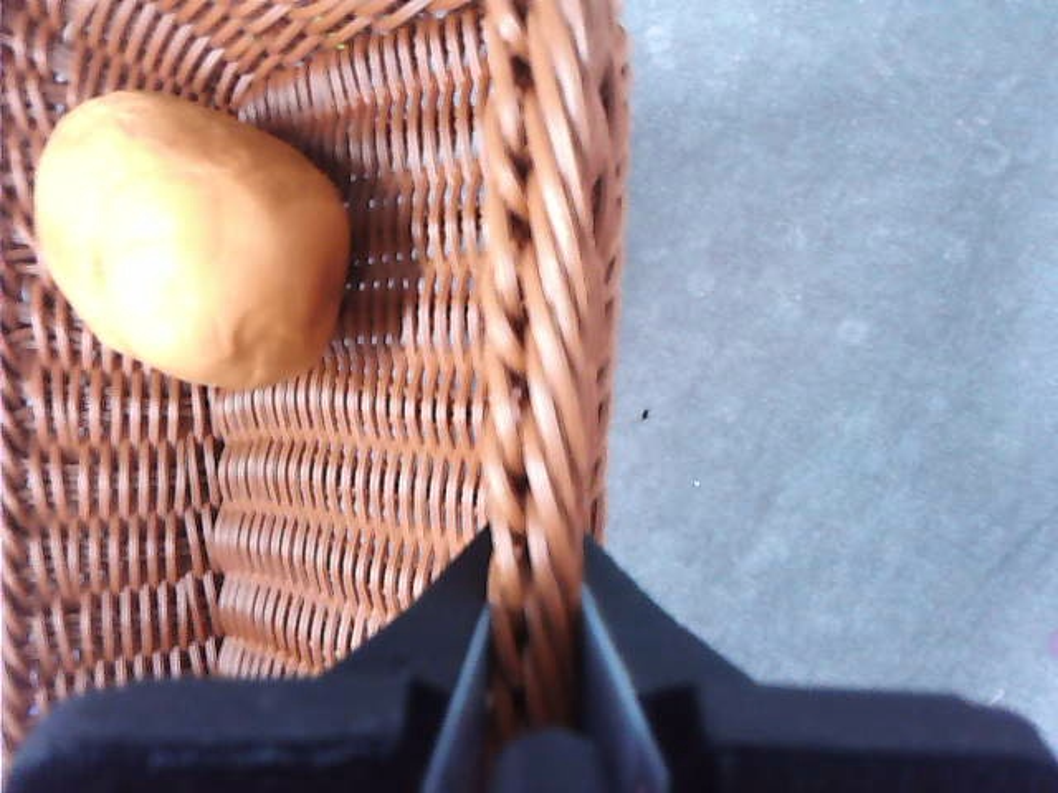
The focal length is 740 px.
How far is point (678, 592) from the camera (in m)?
0.283
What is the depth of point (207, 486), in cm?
22.1
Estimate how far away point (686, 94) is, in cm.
33.1
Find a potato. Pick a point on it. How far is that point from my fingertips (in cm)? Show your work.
Where the fingertips would meet: at (541, 537), depth ~ 13.4 cm
Potato: at (190, 240), depth ~ 14.4 cm
Forward = object depth - fingertip depth = 14.4 - 13.4 = 1.0 cm
Right of the fingertips ~ -6.7 cm
Down from the fingertips ~ -5.6 cm
Total distance = sqrt(forward**2 + right**2 + down**2) = sqrt(1.0**2 + (-6.7)**2 + (-5.6)**2) = 8.8 cm
